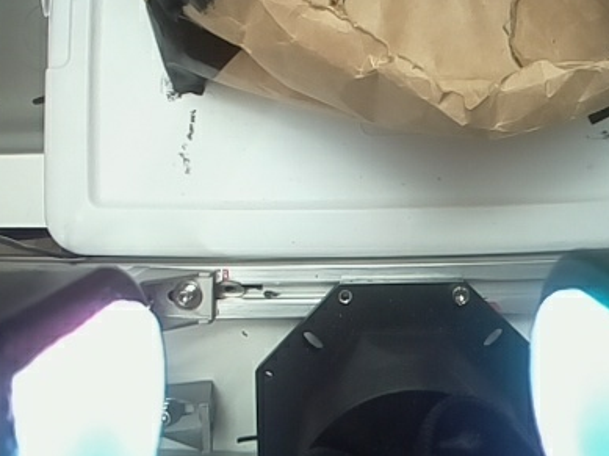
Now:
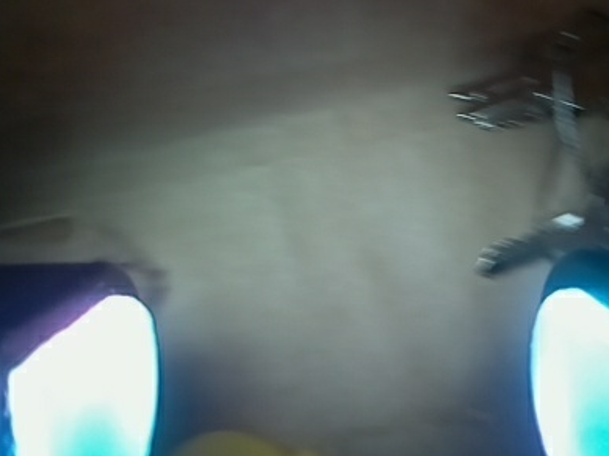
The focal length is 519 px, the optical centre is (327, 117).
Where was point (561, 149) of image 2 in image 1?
out of view
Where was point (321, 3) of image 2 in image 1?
out of view
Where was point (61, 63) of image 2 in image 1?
out of view
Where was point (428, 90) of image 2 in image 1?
out of view
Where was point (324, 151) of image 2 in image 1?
out of view
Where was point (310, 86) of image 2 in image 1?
out of view
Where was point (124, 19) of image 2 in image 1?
out of view
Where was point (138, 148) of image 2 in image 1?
out of view
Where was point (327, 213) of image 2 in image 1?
out of view
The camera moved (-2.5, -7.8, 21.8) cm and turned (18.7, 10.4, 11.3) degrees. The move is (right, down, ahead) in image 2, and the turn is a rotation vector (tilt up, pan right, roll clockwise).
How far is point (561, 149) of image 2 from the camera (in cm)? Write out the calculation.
In image 1: out of view, so can't triangulate
Estimated depth: about 12.9 cm
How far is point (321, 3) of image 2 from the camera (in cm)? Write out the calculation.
In image 1: out of view, so can't triangulate
Estimated depth: about 11.7 cm
